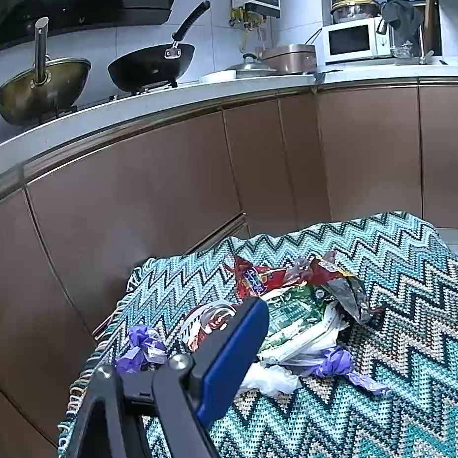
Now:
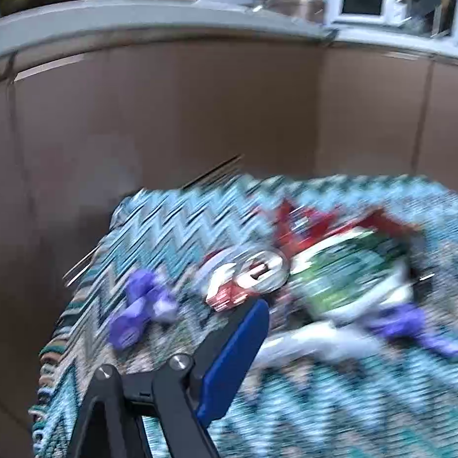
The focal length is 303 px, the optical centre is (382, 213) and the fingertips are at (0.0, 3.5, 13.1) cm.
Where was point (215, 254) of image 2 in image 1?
[198, 308]
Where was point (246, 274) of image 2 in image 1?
[209, 325]
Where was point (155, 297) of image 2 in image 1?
[148, 345]
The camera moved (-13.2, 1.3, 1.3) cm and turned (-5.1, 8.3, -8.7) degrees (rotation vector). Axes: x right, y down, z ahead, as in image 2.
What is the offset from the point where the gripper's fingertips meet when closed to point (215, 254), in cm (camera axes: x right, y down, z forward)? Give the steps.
In image 1: (198, 308)
Lens distortion: too large to triangulate
Estimated depth ≈ 30.1 cm
Right of the camera ≈ -18.8 cm
Down from the camera ≈ 4.6 cm
From the fingertips = (right, down, depth) - fingertips = (-18.8, 4.6, 30.1) - (0.0, 3.5, 13.1) = (-18.8, 1.1, 17.0) cm
Is that point where the fingertips would close? no
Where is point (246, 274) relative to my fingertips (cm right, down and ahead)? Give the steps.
In image 1: (209, 325)
Lens distortion: too large to triangulate
Estimated depth ≈ 26.4 cm
Right of the camera ≈ -13.0 cm
Down from the camera ≈ 5.8 cm
From the fingertips = (right, down, depth) - fingertips = (-13.0, 5.8, 26.4) - (0.0, 3.5, 13.1) = (-13.0, 2.3, 13.3) cm
Is that point where the fingertips would close? no
